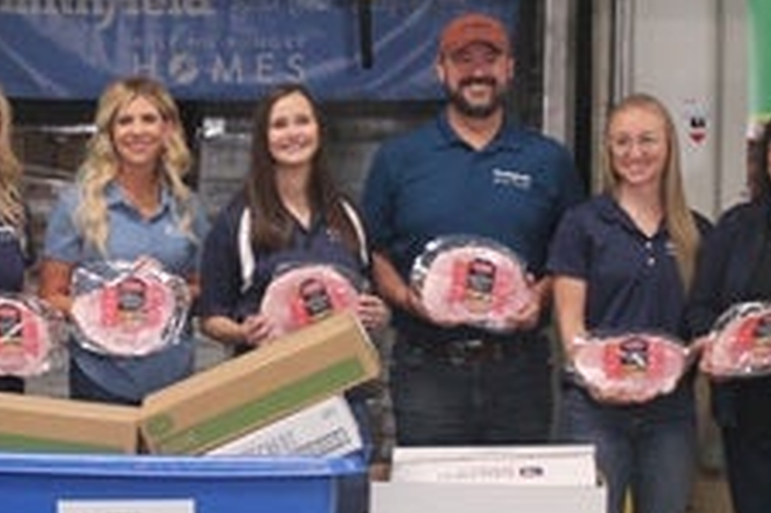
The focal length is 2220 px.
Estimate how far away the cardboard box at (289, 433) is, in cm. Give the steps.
Edge pixels: (209, 456), (346, 400)
Physical size ~ 29.1 cm
Apparent size = sqrt((346 - 209)**2 + (456 - 400)**2) = 148 px
Depth = focal length * physical size / apparent size = 2220 * 29.1 / 148 = 436.5 cm
